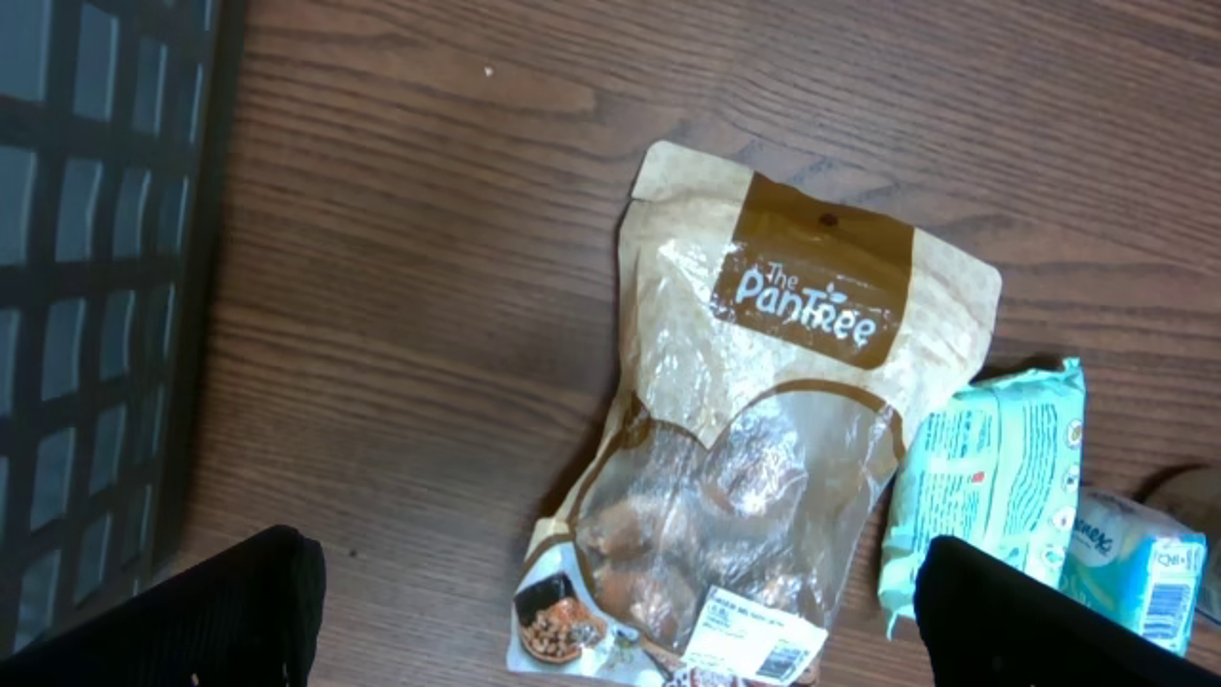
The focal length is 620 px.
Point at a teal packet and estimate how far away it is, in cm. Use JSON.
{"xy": [989, 470], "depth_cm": 25.4}
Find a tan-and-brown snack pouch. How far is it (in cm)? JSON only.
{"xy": [807, 315], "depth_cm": 23.2}
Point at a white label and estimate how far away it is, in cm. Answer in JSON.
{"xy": [756, 642], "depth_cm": 24.8}
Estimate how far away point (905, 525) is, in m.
0.27
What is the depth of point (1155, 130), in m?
0.26
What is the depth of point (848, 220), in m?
0.24
